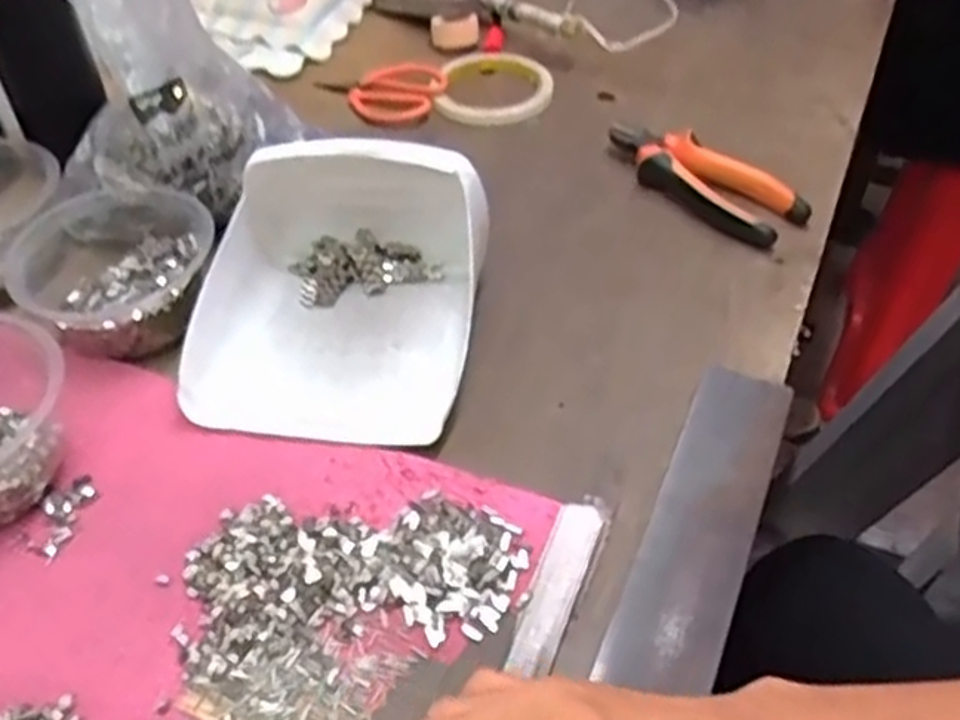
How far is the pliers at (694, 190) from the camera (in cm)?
64.4
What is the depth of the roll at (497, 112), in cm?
75.9
